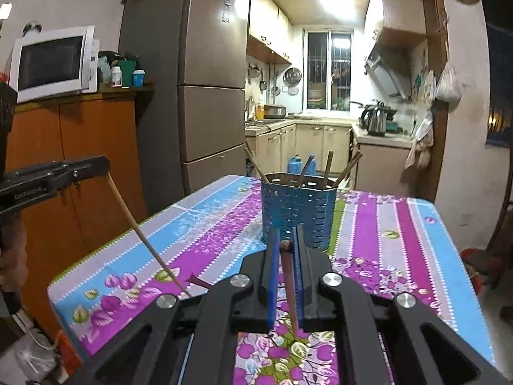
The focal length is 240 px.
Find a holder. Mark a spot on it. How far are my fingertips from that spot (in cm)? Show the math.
Where the fingertips would meet: at (288, 243), depth ≈ 12.9 cm
Holder: at (299, 207), depth ≈ 44.3 cm
Ahead = object depth - fingertip depth = 44.3 - 12.9 = 31.4 cm
Right of the fingertips ≈ 2.3 cm
Down from the fingertips ≈ 1.9 cm
Distance = √(ahead² + right² + down²) = √(31.4² + 2.3² + 1.9²) = 31.5 cm
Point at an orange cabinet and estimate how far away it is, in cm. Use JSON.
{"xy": [98, 131], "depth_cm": 73.8}
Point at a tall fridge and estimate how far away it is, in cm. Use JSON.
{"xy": [192, 83], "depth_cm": 95.3}
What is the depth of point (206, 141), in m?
1.127
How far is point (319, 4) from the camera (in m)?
2.388
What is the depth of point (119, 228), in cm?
89.1
